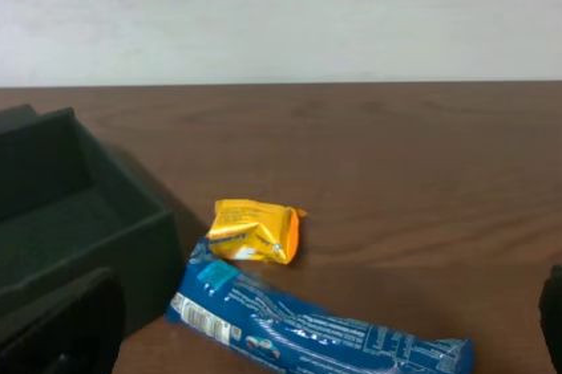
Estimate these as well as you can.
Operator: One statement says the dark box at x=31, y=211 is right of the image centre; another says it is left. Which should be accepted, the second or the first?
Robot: the second
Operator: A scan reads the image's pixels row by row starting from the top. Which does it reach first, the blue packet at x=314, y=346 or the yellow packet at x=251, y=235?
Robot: the yellow packet
